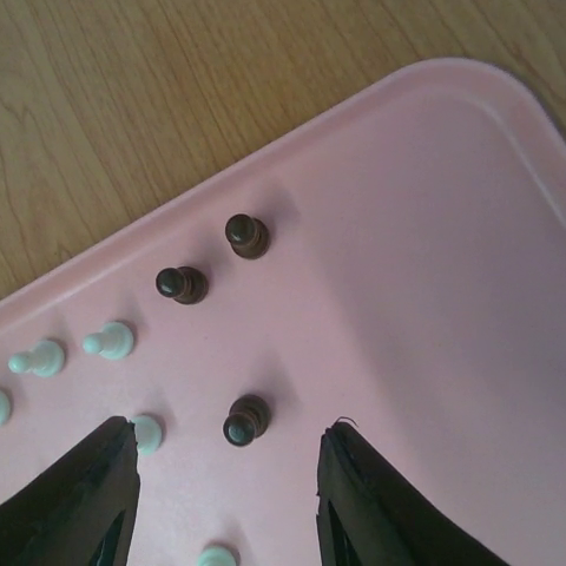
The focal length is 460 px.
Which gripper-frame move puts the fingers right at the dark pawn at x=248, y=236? Right: 0.5 cm, up: 1.7 cm, forward: 8.0 cm
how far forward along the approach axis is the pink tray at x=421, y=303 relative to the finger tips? 7.9 cm
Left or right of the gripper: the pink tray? Right
